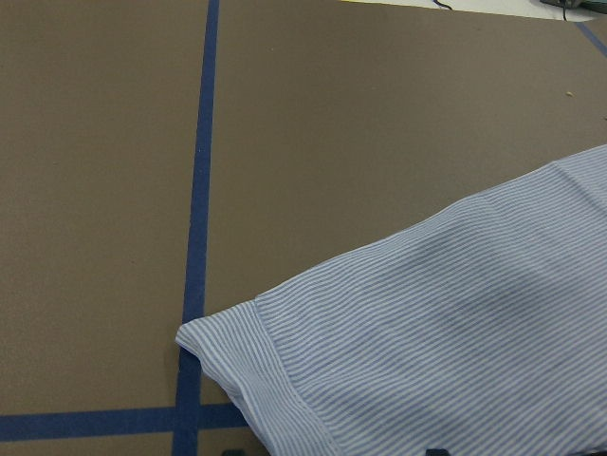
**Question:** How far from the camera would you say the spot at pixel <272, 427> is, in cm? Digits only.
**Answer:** 17.0

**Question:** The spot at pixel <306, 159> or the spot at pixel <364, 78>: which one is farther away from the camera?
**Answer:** spot at pixel <364, 78>

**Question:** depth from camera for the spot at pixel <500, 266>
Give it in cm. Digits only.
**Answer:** 25.2

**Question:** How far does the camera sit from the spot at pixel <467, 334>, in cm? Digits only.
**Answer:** 22.2

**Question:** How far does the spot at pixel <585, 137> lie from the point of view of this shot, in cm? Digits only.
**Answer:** 35.0

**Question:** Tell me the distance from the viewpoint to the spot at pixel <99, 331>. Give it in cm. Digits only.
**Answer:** 20.2

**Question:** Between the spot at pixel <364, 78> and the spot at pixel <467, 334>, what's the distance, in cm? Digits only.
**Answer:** 22.9

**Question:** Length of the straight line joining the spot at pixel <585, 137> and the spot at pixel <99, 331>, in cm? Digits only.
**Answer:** 37.1

